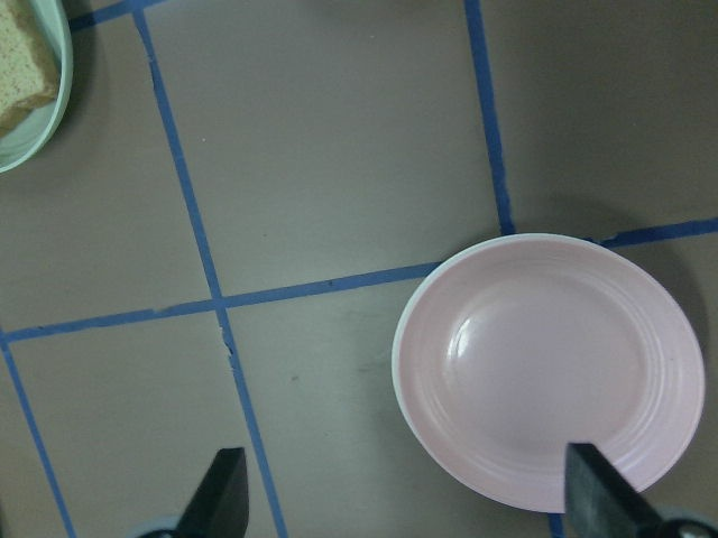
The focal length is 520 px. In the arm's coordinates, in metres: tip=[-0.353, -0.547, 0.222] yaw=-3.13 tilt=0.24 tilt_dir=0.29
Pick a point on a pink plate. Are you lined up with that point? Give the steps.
Pink plate: at (536, 344)
Going straight down, the gripper lands at: (453, 293)
Gap right in the picture ≈ 0.061 m
Gap up in the picture ≈ -0.040 m
Picture right, in the arm's axes = (cos(yaw), sin(yaw)) = (cos(-3.13), sin(-3.13)) = (-1.000, -0.012)
Picture up, in the arm's axes = (-sin(yaw), cos(yaw)) = (0.012, -1.000)
Move = gap right × picture right + gap up × picture up = 0.061 × (-1.000, -0.012) + (-0.040) × (0.012, -1.000) = (-0.061, 0.039) m
Goal = tip + move = (-0.353, -0.547) + (-0.061, 0.039) = (-0.414, -0.508) m
Distance to move = √((-0.061)² + 0.039²) = 0.072 m
Lined up (within 0.02 m)? 0.072 ≥ 0.02, so no
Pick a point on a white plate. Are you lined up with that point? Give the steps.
White plate: at (28, 137)
Going straight down, the gripper lands at: (453, 293)
Gap right in the picture ≈ -0.355 m
Gap up in the picture ≈ 0.127 m
Picture right, in the arm's axes = (cos(yaw), sin(yaw)) = (cos(-3.13), sin(-3.13)) = (-1.000, -0.012)
Picture up, in the arm's axes = (-sin(yaw), cos(yaw)) = (0.012, -1.000)
Move = gap right × picture right + gap up × picture up = -0.355 × (-1.000, -0.012) + 0.127 × (0.012, -1.000) = (0.357, -0.123) m
Goal = tip + move = (-0.353, -0.547) + (0.357, -0.123) = (0.004, -0.670) m
Distance to move = √(0.357² + (-0.123)²) = 0.378 m
Lined up (within 0.02 m)? 0.378 ≥ 0.02, so no
